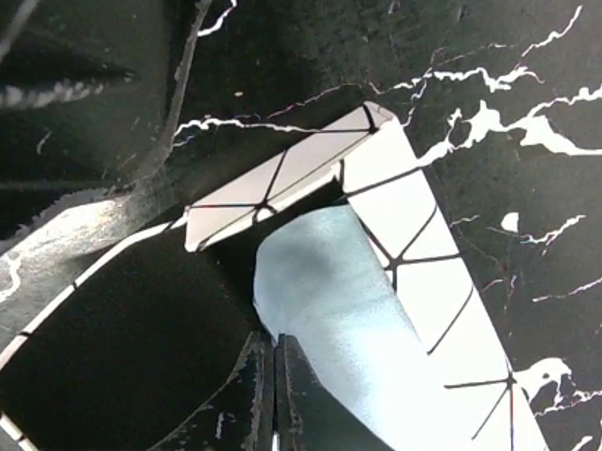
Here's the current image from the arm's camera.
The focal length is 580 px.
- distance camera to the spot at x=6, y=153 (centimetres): 6.0
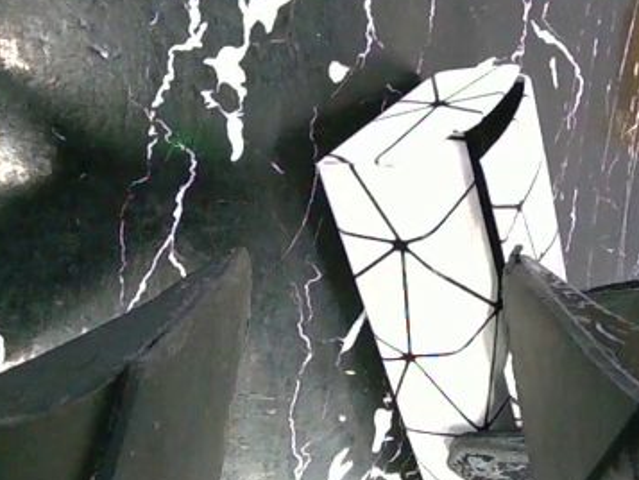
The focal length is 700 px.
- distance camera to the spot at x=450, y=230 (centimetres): 15.7
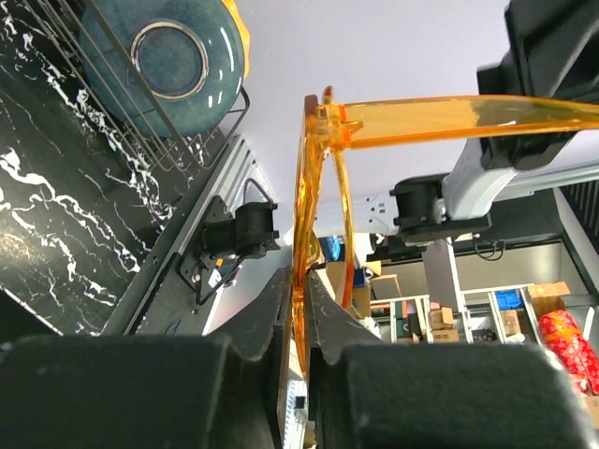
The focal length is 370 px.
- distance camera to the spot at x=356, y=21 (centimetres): 66.7
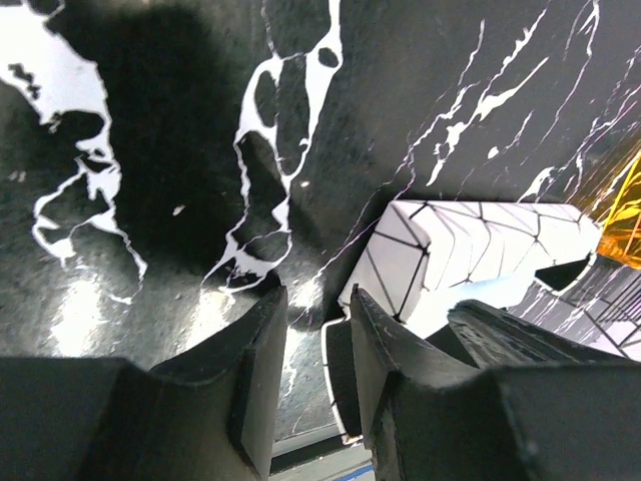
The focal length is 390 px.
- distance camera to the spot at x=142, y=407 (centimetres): 4.6
